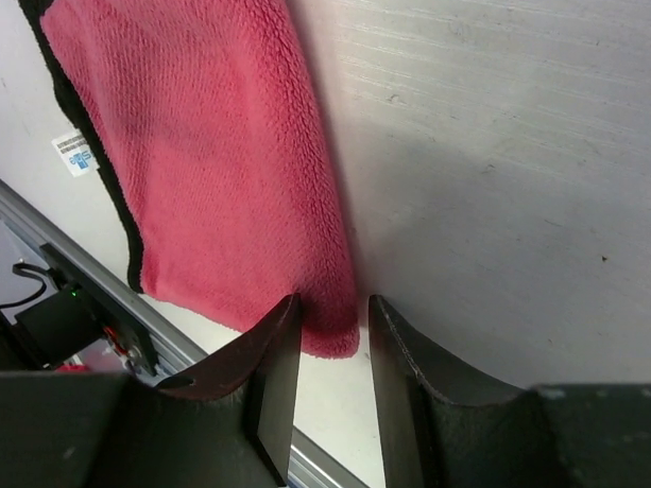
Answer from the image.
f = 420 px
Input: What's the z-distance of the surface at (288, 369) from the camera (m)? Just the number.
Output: 0.110
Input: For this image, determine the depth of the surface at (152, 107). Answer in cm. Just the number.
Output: 15.6
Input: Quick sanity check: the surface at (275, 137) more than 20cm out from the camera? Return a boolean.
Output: false
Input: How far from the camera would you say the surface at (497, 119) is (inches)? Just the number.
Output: 3.6
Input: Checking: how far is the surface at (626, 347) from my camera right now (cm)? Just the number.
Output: 9.6
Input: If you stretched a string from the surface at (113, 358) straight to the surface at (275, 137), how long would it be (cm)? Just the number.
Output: 50.2
